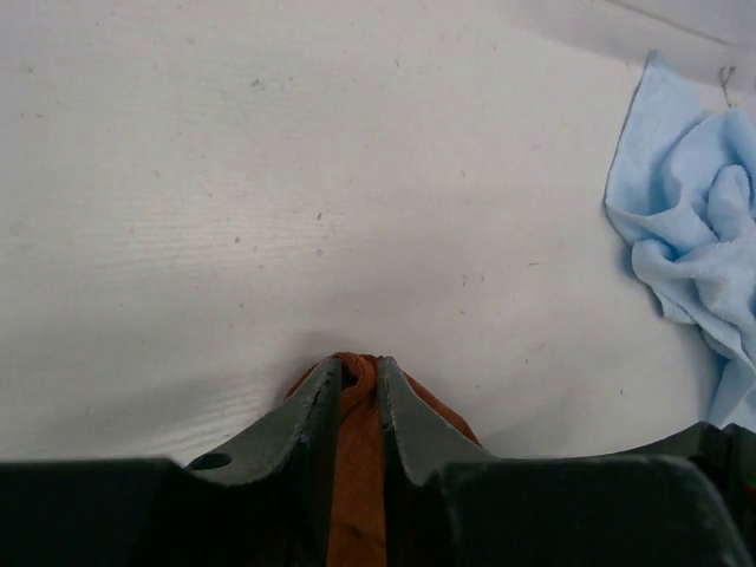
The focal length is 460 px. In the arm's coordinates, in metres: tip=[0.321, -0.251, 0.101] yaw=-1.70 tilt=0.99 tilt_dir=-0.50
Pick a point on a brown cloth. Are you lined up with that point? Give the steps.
Brown cloth: pixel (358, 525)
Going straight down, the gripper lands at: (278, 344)
Gap right in the image: about 0.030 m
Gap up in the image: about -0.083 m
Image right, in the arm's axes = (cos(yaw), sin(yaw)) = (cos(-1.70), sin(-1.70)) = (-0.129, -0.992)
Image up, in the arm's axes = (-sin(yaw), cos(yaw)) = (0.992, -0.129)
Move = gap right * image right + gap up * image up = 0.030 * (-0.129, -0.992) + (-0.083) * (0.992, -0.129) = (-0.086, -0.019) m
New position = tip + move = (0.321, -0.251) + (-0.086, -0.019) = (0.235, -0.270) m
Length of the move = sqrt((-0.086)^2 + (-0.019)^2) = 0.088 m
Lined up (within 0.02 m)? 0.088 >= 0.02, so no
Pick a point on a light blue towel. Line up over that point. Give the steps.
Light blue towel: pixel (680, 197)
Going straight down, the gripper lands at: (278, 344)
Gap right in the image: about 0.289 m
Gap up in the image: about 0.100 m
Image right, in the arm's axes = (cos(yaw), sin(yaw)) = (cos(-1.70), sin(-1.70)) = (-0.129, -0.992)
Image up, in the arm's axes = (-sin(yaw), cos(yaw)) = (0.992, -0.129)
Move = gap right * image right + gap up * image up = 0.289 * (-0.129, -0.992) + 0.100 * (0.992, -0.129) = (0.062, -0.300) m
New position = tip + move = (0.321, -0.251) + (0.062, -0.300) = (0.383, -0.551) m
Length of the move = sqrt(0.062^2 + (-0.300)^2) = 0.306 m
Already lined up (within 0.02 m)? 0.306 >= 0.02, so no
